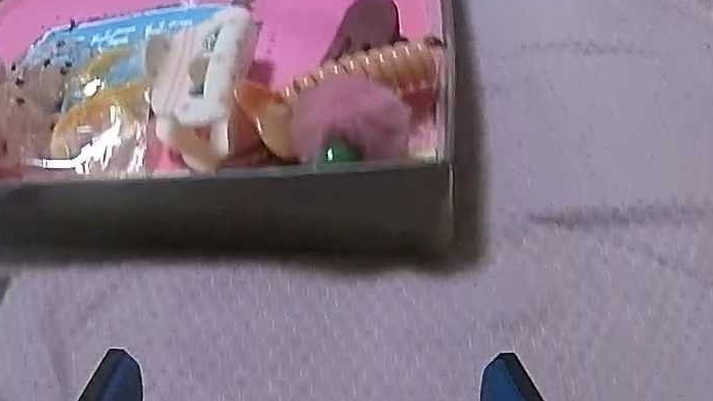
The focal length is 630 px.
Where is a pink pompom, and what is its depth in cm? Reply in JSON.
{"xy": [359, 113], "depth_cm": 19.4}
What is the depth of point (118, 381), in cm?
10.5
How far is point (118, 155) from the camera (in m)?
0.239
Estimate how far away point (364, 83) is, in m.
0.199
